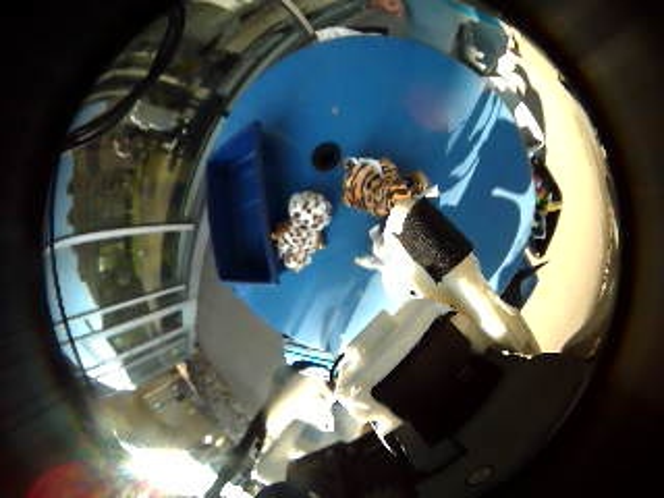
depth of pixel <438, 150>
26.0 centimetres
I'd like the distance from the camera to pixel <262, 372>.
171.9 centimetres
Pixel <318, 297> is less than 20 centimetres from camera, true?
no
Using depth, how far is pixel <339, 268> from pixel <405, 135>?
33.9 centimetres
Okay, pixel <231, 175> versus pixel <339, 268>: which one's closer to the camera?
pixel <339, 268>
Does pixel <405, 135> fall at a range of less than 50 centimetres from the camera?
yes
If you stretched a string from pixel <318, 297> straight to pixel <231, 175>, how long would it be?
48.5 centimetres
